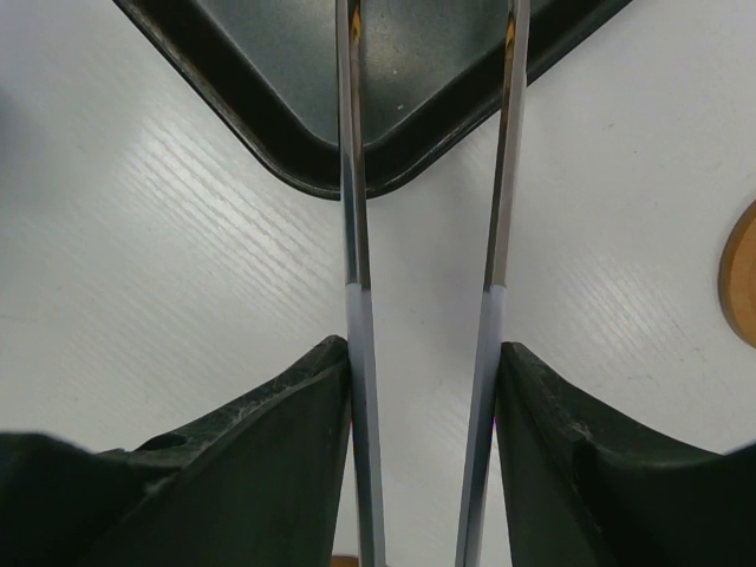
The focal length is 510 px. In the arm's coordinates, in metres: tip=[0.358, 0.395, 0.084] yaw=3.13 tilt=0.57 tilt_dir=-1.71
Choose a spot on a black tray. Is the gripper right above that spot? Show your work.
Black tray: pixel (249, 47)
Spot straight below the gripper: (412, 274)
Error right in the image: about -0.058 m
Error up in the image: about 0.086 m
Image right, in the arm's axes = (cos(yaw), sin(yaw)) = (cos(3.13), sin(3.13)) = (-1.000, 0.012)
Image up, in the arm's axes = (-sin(yaw), cos(yaw)) = (-0.012, -1.000)
Move = error right * image right + error up * image up = -0.058 * (-1.000, 0.012) + 0.086 * (-0.012, -1.000) = (0.057, -0.087) m
Goal = tip + move = (0.358, 0.395) + (0.057, -0.087) = (0.415, 0.308) m
Distance to move = sqrt(0.057^2 + (-0.087)^2) = 0.104 m
Lined up (within 0.02 m)? 0.104 >= 0.02, so no
